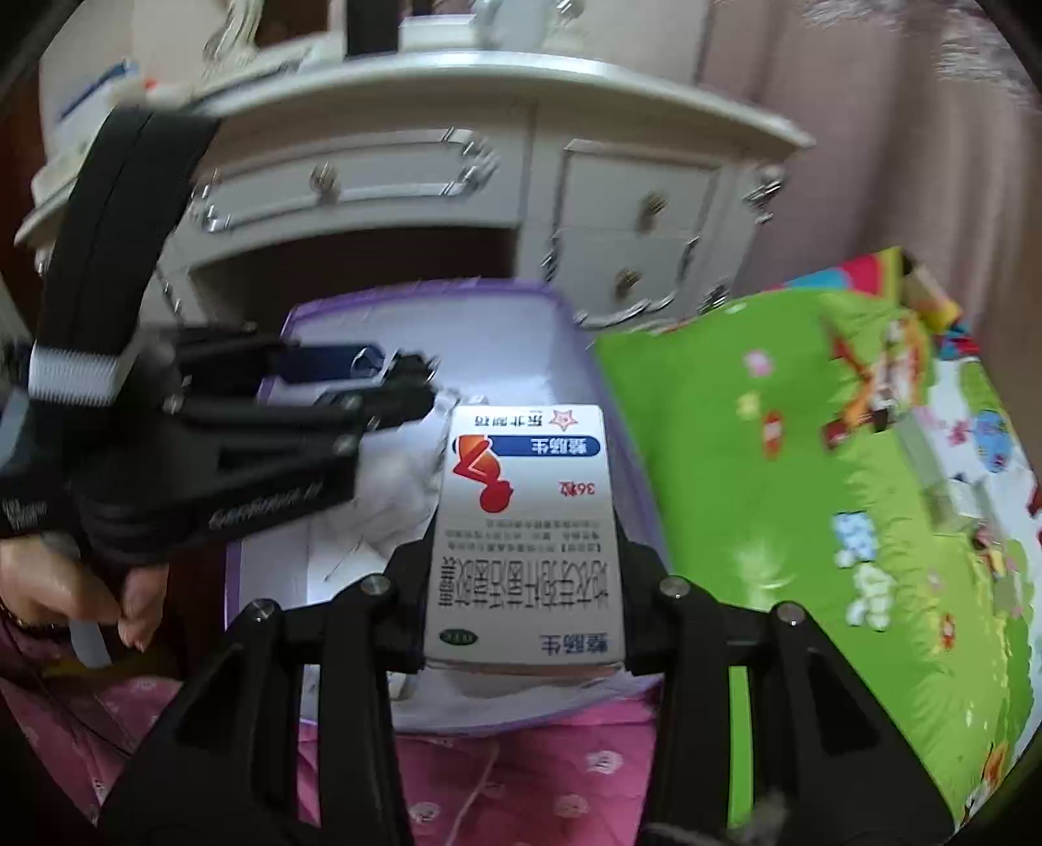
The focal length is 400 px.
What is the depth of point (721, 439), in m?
0.222
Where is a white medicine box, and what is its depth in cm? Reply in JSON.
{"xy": [525, 528], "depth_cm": 8.4}
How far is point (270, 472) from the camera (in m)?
0.083
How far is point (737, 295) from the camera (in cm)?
59.7
